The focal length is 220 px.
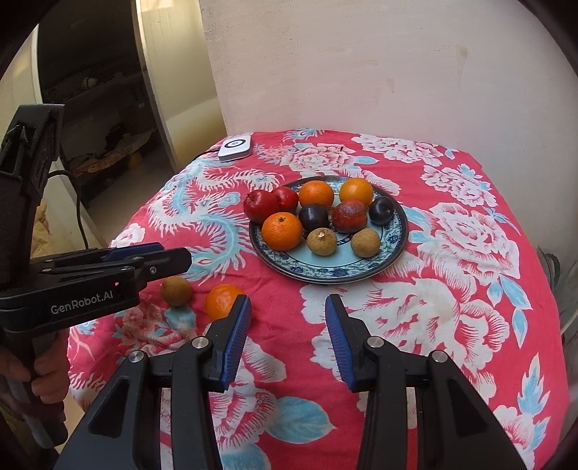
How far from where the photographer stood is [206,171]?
13.86 inches

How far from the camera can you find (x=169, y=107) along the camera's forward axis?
1125 millimetres

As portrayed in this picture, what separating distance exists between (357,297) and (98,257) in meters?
0.205

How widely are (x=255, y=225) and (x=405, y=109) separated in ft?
1.207

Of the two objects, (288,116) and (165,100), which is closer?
(288,116)

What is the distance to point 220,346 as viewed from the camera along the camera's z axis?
7.5 centimetres

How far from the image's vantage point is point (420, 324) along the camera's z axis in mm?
130

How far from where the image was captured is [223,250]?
20.9cm

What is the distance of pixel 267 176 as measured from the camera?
0.981 ft

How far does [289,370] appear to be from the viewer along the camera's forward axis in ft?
0.410

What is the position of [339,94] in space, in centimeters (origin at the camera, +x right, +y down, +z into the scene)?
(9.6, -28.5, 35.1)

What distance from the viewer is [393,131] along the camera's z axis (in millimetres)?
367

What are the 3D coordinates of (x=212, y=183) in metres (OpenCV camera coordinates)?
(-0.115, -0.089, 0.312)

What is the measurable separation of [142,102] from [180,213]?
118.20 inches

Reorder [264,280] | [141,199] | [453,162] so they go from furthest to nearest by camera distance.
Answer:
[141,199] → [453,162] → [264,280]

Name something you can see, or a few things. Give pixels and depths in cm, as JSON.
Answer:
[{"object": "orange", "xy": [222, 306], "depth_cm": 13.5}, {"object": "blue patterned plate", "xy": [325, 276], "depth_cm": 16.3}, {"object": "brown fruit", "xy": [176, 291], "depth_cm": 15.7}]

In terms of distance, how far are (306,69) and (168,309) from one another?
1.455 ft

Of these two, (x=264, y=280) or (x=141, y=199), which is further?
(x=141, y=199)
